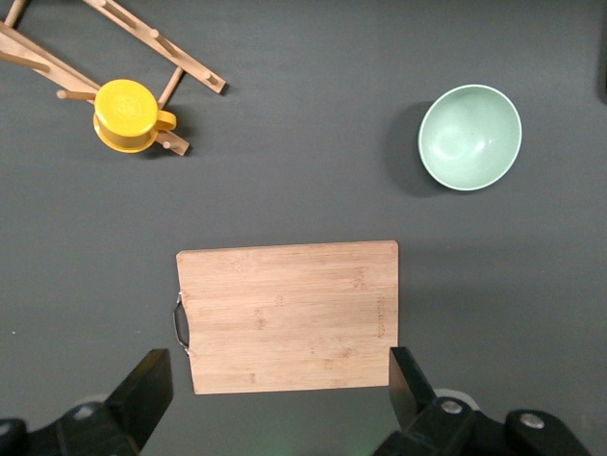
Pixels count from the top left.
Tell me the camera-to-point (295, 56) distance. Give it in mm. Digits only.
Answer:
513
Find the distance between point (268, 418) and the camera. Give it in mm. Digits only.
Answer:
623
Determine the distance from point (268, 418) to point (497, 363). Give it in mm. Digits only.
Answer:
391
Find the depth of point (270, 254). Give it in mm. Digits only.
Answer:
556
